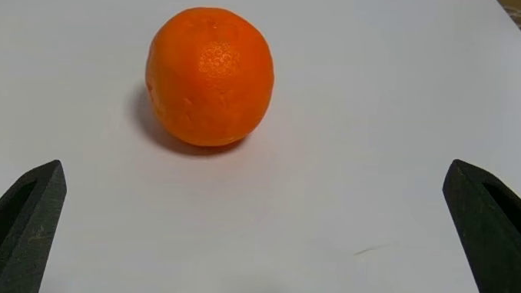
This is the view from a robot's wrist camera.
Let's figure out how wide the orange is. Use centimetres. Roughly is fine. around 7 centimeters
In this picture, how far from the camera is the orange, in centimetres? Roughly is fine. around 26 centimeters
